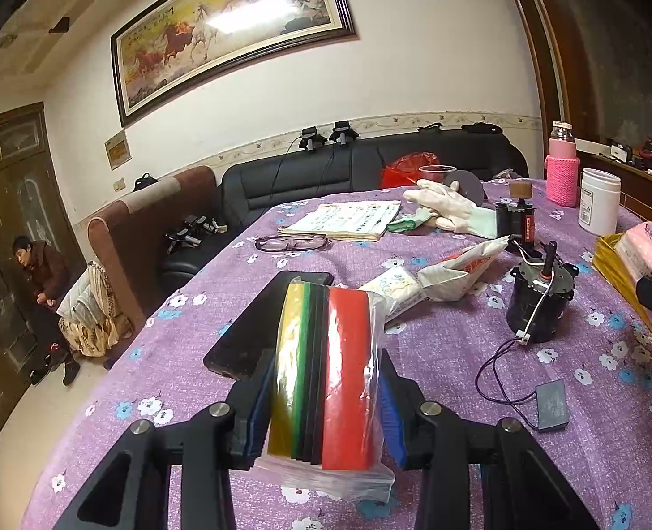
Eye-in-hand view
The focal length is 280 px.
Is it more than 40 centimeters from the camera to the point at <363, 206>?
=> yes
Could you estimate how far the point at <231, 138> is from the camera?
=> 168.3 centimeters
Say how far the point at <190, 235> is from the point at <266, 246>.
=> 108.8 centimeters
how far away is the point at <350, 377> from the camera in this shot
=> 10.2 centimeters
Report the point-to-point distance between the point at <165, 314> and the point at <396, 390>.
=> 34.1 centimeters
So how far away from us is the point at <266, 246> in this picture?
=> 48.3 centimeters
